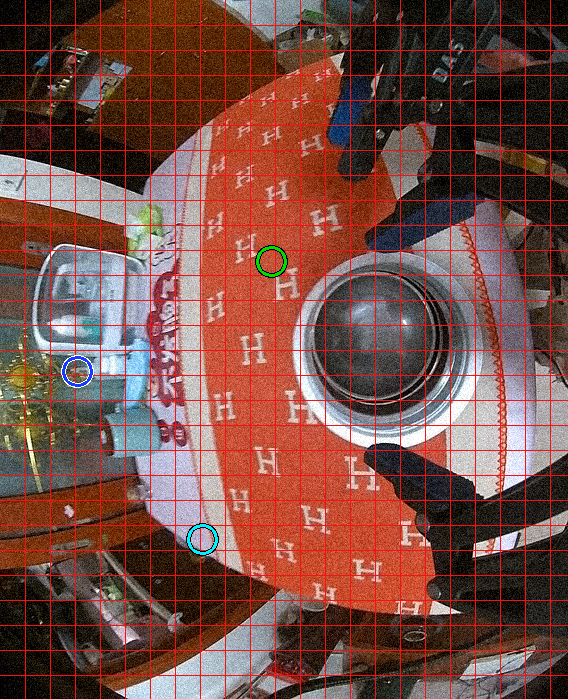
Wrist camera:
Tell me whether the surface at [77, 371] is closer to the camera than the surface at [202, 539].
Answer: no
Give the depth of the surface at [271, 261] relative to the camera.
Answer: 39.8 centimeters
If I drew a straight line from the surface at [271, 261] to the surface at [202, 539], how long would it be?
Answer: 60.0 centimeters
